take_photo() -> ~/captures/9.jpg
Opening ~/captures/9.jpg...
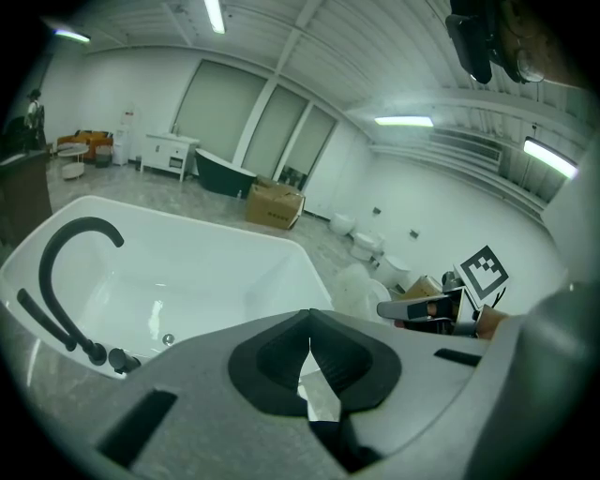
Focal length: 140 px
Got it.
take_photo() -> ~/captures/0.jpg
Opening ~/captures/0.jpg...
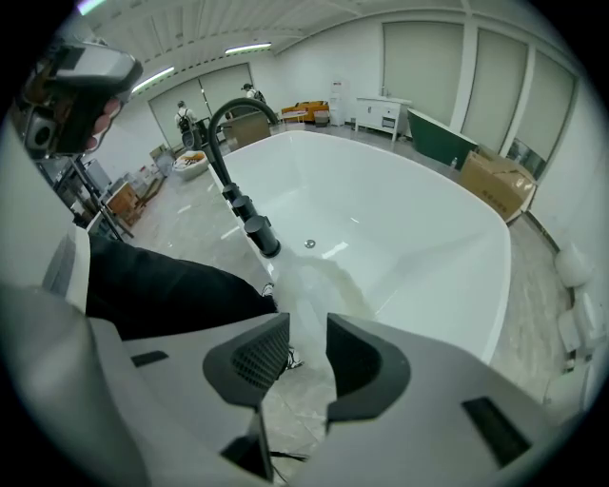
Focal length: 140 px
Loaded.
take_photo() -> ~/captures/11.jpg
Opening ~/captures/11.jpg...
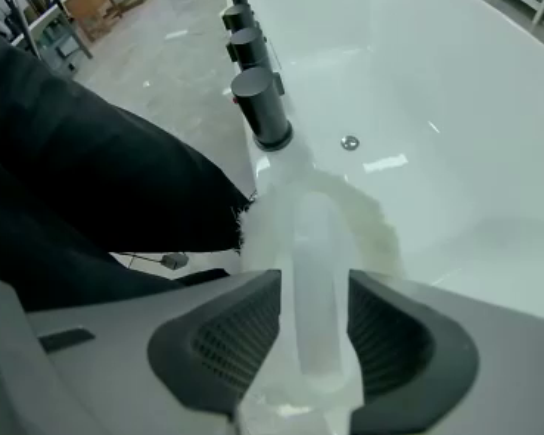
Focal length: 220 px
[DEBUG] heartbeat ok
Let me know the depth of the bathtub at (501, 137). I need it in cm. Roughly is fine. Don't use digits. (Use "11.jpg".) forty centimetres
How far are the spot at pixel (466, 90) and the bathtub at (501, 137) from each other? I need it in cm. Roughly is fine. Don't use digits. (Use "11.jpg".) nineteen centimetres
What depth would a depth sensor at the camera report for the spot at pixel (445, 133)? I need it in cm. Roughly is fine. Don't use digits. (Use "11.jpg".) sixty centimetres
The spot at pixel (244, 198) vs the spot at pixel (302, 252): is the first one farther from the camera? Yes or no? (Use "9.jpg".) yes
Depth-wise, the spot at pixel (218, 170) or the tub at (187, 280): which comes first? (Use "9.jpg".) the tub at (187, 280)
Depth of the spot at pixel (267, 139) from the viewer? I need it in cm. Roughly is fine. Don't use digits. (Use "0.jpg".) ninety-one centimetres
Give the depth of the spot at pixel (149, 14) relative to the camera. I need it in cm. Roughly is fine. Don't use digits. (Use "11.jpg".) one hundred seventy-nine centimetres
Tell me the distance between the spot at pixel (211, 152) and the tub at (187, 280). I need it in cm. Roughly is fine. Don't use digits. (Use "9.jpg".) three hundred twelve centimetres
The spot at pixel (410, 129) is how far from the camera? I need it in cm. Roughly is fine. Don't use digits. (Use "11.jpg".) sixty-nine centimetres
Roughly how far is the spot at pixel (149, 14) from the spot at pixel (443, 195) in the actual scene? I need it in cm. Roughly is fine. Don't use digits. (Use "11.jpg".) three hundred twenty-four centimetres
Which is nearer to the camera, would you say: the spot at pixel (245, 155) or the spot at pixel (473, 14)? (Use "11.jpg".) the spot at pixel (473, 14)
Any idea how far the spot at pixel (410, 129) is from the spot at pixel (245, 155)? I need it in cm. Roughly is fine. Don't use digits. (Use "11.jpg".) seventy centimetres
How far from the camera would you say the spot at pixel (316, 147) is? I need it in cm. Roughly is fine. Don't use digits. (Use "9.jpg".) three hundred twenty-seven centimetres
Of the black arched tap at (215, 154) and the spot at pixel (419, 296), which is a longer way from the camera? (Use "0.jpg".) the spot at pixel (419, 296)
